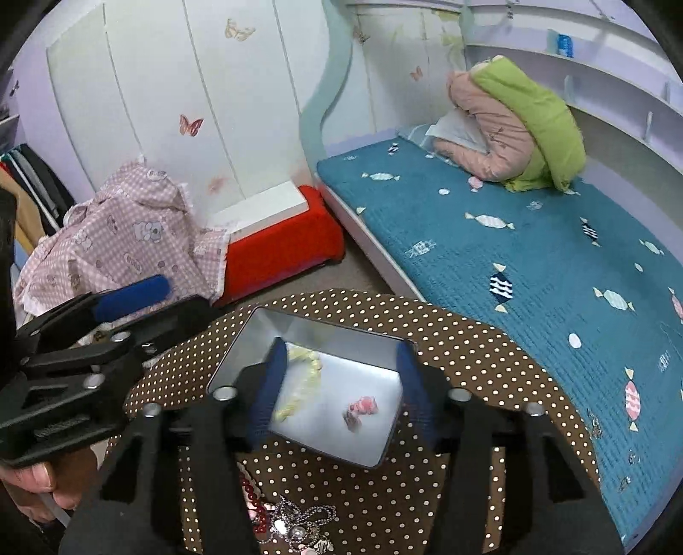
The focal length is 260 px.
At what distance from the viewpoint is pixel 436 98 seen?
1258 millimetres

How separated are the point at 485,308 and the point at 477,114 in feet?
2.71

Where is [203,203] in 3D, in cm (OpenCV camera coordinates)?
(-72.5, -39.3, 121.7)

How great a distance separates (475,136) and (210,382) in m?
1.22

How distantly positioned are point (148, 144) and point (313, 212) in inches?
35.86

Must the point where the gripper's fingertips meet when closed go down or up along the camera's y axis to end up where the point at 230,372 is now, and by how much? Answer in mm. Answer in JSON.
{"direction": "down", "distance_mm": 40}

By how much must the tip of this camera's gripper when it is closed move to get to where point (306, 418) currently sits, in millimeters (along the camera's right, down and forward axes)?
(-32, 90, 83)

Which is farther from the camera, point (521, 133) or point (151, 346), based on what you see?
point (521, 133)

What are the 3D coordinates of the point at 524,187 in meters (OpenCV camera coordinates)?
(0.755, -0.371, 0.845)

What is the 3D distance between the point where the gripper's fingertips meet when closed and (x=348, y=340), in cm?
8.4

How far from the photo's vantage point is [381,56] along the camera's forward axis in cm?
101.0

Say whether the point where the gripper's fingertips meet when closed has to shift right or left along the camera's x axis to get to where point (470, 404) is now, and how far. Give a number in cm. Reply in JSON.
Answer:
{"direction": "right", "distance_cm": 4.2}

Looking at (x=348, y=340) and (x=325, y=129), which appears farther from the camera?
(x=325, y=129)

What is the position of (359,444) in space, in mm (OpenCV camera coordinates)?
(15, 139, 189)

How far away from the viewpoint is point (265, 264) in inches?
46.66

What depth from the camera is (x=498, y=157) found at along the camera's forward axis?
811 millimetres

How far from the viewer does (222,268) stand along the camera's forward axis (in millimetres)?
1063

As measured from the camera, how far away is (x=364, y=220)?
913mm

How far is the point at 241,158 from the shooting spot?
1.16 m

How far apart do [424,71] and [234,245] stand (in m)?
1.42

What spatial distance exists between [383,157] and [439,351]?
1.18 m

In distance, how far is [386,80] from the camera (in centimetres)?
111.2

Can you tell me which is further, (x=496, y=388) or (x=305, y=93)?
(x=305, y=93)

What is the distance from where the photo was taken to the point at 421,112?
129.9 cm

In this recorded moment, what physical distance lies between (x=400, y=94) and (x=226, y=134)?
0.95 meters

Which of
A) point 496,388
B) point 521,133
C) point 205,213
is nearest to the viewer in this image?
point 496,388

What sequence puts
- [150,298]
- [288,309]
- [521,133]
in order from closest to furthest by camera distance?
[150,298] → [288,309] → [521,133]
